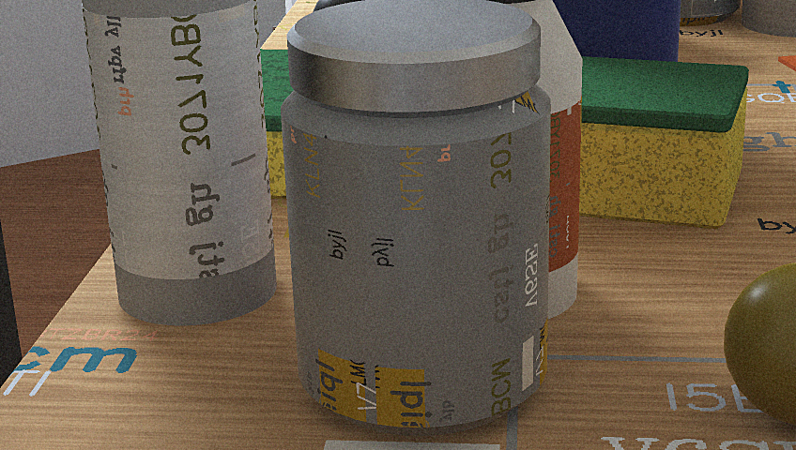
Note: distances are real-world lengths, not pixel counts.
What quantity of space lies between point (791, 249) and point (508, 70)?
0.170 m

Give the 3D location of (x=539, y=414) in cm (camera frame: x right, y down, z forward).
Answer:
(3.6, 4.8, 33.1)

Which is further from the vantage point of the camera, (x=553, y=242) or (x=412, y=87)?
(x=553, y=242)

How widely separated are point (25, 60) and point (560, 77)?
10.178 ft

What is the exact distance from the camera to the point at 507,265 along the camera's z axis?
12.08 inches

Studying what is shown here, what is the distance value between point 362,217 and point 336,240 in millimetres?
10

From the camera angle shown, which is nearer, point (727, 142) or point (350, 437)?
point (350, 437)

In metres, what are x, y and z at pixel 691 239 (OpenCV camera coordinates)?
(0.097, 0.005, 0.432)

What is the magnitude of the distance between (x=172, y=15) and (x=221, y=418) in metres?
0.108

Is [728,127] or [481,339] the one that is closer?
[481,339]

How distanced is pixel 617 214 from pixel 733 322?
13.4 centimetres

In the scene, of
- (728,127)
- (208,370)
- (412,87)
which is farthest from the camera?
(728,127)

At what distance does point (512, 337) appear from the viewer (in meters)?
0.315

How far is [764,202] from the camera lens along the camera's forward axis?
18.11 inches

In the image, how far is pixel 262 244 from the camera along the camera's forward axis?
0.390 meters

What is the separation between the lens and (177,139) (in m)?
0.362

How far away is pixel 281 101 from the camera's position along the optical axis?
481 millimetres

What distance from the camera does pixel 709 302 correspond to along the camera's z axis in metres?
0.388

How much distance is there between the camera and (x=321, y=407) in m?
0.338

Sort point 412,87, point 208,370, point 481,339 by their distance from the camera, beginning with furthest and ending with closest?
point 208,370, point 481,339, point 412,87

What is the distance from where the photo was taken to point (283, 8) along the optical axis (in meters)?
3.572

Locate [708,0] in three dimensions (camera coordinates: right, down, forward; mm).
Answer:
(164, -119, 690)

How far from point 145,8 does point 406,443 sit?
0.440 ft
